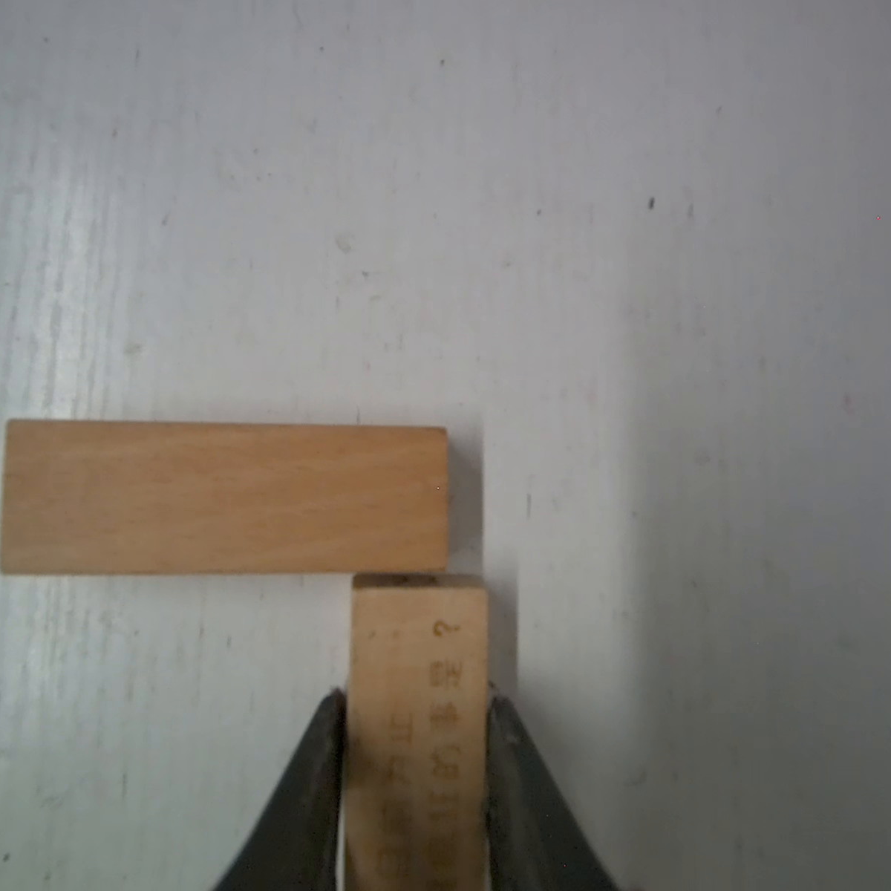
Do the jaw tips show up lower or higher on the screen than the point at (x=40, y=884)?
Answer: higher
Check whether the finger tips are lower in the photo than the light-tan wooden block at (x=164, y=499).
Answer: yes
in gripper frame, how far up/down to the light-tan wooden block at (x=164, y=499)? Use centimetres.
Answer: up: 4.2
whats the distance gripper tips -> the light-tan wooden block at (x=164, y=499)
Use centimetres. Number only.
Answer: 6.0
